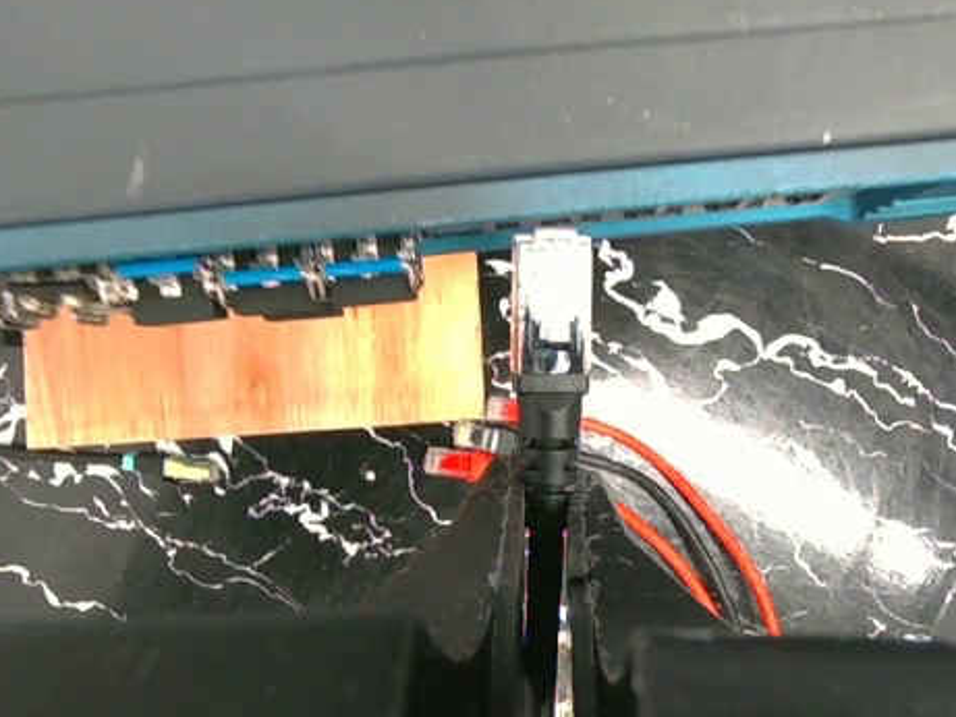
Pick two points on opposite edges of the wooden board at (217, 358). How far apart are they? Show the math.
Real size ≈ 22.3 cm
Edges: (26, 376), (480, 335)
Apparent size = √((480 − 26)² + (376 − 335)²) = 456 px
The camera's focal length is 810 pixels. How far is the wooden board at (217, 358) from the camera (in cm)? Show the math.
Distance = focal length × real size ÷ apparent size = 810 × 22.3 ÷ 456 = 39.6 cm
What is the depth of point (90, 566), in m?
0.398
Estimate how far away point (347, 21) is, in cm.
10.4
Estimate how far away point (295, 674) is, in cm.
3.9
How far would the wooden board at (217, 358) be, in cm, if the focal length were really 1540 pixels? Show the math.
Distance = focal length × real size ÷ apparent size = 1540 × 22.3 ÷ 456 = 75.3 cm
